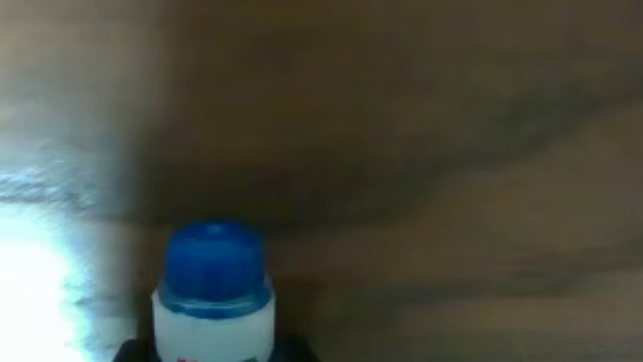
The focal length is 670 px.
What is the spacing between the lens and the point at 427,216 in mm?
97

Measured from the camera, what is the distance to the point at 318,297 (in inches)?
3.88

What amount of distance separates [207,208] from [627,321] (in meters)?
0.063

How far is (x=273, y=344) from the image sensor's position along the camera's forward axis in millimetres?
84

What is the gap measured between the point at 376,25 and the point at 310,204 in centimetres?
2.6

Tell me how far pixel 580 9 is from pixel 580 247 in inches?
1.31

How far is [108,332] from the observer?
0.316ft

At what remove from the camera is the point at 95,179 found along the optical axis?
0.091 m

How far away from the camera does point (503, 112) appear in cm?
9.5

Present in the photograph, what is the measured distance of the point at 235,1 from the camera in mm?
87

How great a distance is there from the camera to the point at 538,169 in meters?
0.098

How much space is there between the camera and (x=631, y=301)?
0.341 feet

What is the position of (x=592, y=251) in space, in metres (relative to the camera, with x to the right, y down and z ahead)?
(0.038, 0.010, 0.101)

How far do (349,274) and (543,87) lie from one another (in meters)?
0.037

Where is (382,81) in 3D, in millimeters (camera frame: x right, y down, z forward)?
(8, -14, 92)

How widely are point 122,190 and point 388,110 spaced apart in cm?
3.8

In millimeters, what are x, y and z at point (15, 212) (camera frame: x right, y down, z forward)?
(-44, 5, 91)

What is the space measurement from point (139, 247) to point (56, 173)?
16mm
